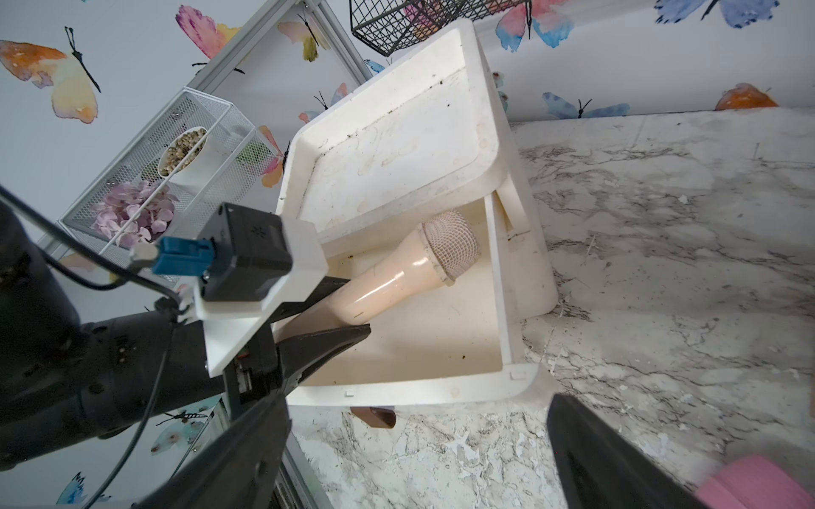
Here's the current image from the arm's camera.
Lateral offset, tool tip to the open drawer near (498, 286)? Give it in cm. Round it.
6 cm to the right
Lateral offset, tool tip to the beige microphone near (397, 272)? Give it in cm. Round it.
1 cm to the left
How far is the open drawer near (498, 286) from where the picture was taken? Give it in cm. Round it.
18 cm
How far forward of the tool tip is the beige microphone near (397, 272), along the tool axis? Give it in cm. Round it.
10 cm
